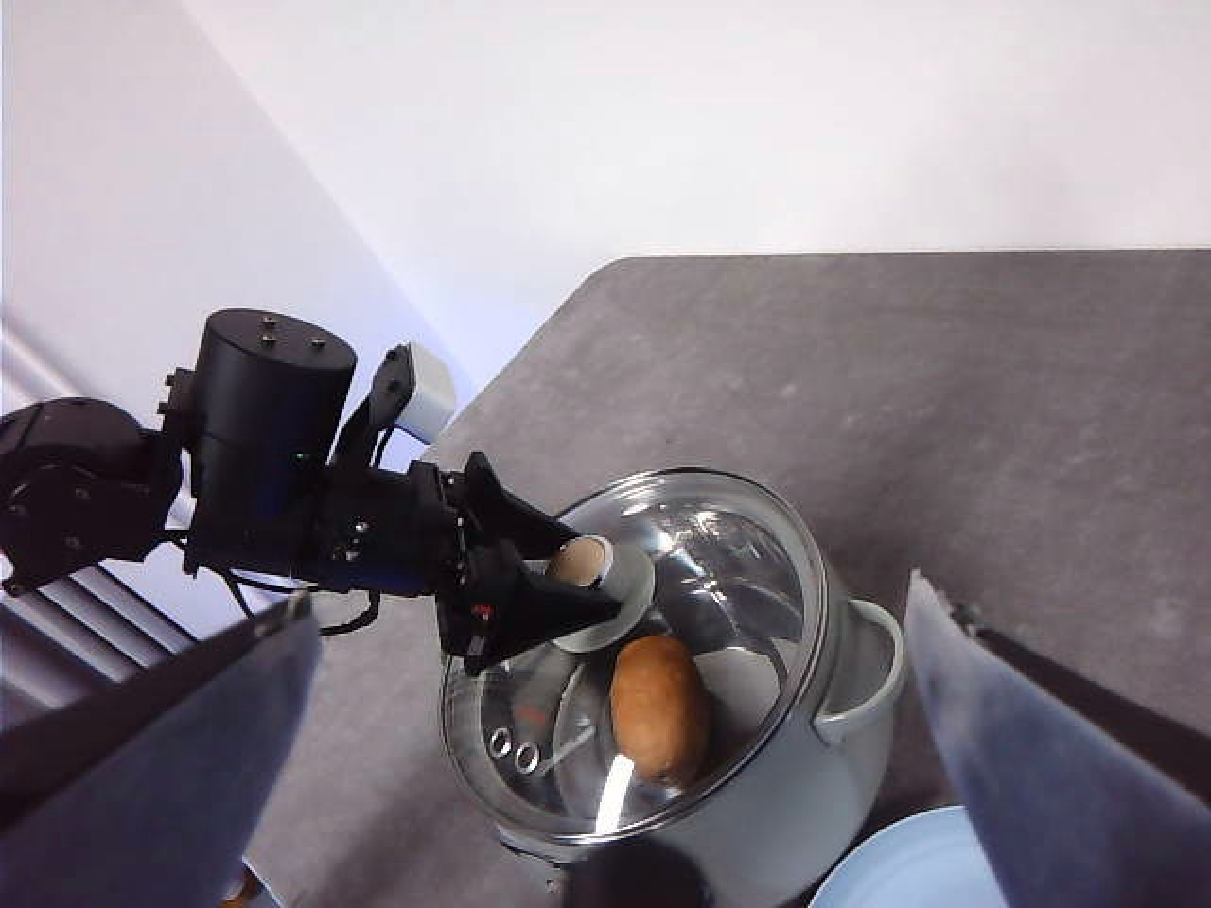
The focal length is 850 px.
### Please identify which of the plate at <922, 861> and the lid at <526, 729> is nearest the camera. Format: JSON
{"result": "plate"}

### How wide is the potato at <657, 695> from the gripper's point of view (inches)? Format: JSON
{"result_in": 2.2}

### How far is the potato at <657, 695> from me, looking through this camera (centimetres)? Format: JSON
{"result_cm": 47.9}

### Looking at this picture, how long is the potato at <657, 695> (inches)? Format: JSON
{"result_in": 3.2}

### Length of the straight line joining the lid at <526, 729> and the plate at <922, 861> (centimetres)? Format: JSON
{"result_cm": 23.7}

